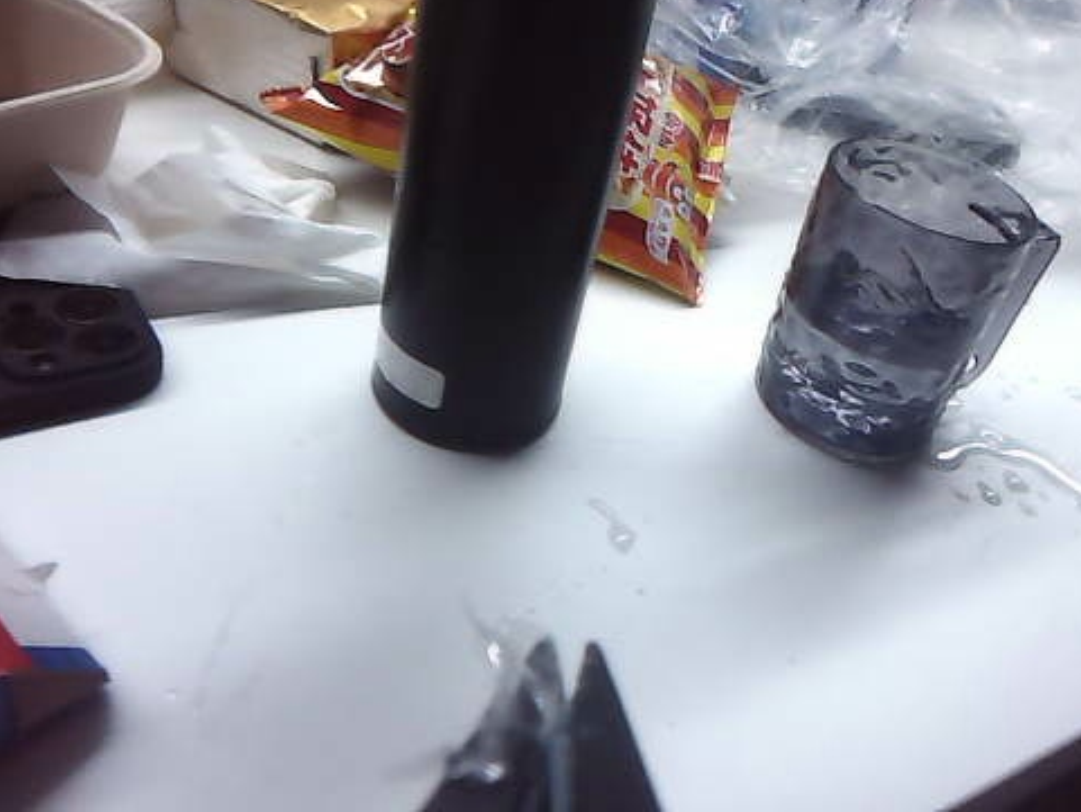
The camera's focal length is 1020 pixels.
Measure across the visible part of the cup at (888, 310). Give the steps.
True size: about 12.1 cm
Opposite edges: (820, 447), (963, 161)
Size in the image = sqrt((963 - 820)^2 + (447 - 161)^2) = 320 px
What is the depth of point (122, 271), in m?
0.34
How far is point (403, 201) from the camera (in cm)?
30.0
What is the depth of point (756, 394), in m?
0.40
